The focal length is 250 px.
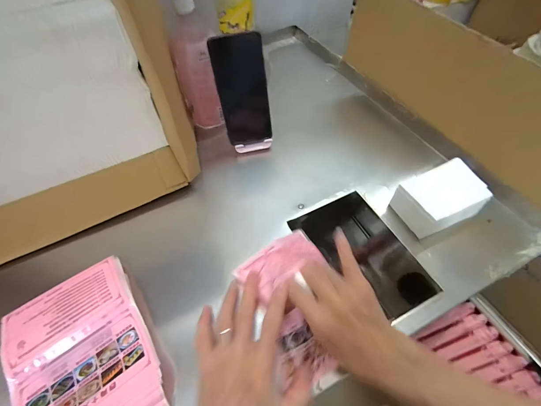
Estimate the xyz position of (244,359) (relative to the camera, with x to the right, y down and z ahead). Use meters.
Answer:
(-0.024, 0.148, 0.240)

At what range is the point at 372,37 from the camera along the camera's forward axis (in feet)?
1.614

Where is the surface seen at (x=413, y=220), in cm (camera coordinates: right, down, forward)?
(19.6, 2.4, 34.8)

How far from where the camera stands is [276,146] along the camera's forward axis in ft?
1.633

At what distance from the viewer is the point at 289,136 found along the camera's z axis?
508 millimetres

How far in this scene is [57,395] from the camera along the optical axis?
242 millimetres

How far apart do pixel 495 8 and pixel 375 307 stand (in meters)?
1.149

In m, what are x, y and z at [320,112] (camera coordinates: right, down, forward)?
(0.104, -0.187, 0.526)

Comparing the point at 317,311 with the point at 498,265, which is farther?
the point at 498,265

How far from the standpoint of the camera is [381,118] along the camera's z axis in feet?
1.616

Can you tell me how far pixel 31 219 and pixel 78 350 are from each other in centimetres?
27.4

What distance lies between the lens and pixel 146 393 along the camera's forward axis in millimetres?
238

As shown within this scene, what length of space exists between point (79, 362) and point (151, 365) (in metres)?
0.079

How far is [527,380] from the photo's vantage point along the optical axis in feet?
0.942

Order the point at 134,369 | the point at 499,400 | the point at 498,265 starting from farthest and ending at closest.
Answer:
the point at 498,265, the point at 134,369, the point at 499,400

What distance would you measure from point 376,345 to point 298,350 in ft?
0.275

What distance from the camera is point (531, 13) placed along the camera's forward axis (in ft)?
2.528

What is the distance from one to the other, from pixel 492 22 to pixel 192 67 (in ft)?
3.521

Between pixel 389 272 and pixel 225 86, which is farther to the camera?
pixel 389 272

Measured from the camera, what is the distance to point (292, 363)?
0.893ft

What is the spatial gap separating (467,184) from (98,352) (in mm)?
491

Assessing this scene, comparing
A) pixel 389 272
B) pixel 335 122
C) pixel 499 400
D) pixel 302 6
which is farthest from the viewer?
pixel 302 6

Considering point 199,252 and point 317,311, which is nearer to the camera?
point 317,311
